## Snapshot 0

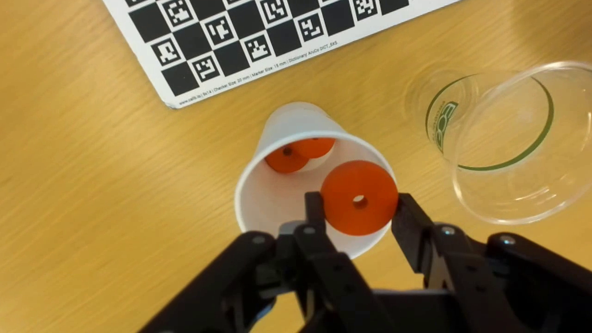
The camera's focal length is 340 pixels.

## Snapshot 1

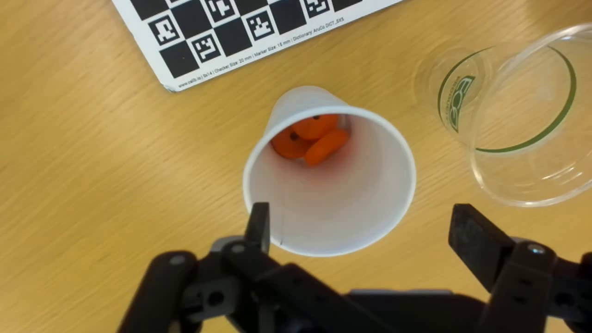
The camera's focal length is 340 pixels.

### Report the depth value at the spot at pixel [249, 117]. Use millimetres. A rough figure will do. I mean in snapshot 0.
271 mm

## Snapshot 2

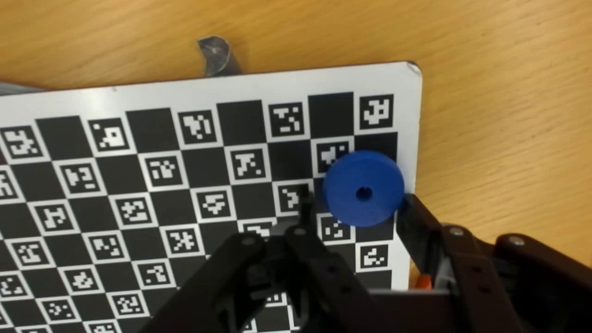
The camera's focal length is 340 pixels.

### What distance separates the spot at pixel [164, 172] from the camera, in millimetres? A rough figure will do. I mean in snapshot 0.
286 mm

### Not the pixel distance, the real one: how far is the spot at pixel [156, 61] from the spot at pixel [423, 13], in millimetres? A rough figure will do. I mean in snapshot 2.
126 mm

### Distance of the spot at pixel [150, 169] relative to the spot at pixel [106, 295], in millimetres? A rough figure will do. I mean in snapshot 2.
86 mm

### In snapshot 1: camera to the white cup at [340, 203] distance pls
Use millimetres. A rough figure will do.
223 mm

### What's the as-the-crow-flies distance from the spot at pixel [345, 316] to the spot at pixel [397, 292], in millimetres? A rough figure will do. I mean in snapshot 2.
27 mm

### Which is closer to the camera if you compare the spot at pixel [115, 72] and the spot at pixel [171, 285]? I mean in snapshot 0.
the spot at pixel [115, 72]

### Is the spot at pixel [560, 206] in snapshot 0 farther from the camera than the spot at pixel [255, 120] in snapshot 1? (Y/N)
N

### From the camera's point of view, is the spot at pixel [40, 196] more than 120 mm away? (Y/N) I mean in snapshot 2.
Y

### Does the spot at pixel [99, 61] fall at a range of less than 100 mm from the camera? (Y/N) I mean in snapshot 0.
N

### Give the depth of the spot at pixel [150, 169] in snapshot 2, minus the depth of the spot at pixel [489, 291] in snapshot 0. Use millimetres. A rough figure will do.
72 mm

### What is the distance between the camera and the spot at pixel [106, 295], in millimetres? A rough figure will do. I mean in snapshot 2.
190 mm

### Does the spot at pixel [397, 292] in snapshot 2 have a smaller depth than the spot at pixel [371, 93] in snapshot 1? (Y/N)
Y

